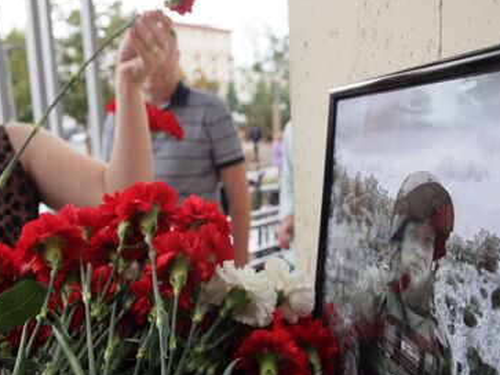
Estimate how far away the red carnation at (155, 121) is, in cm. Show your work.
Edges: (107, 103), (184, 131)
True span ≈ 19.5 cm
Span in pixels = √((184 − 107)² + (131 − 103)²) = 82 px
Focal length ≈ 510 px
Depth = focal length × true span ÷ span in pixels = 510 × 19.5 ÷ 82 = 121.3 cm
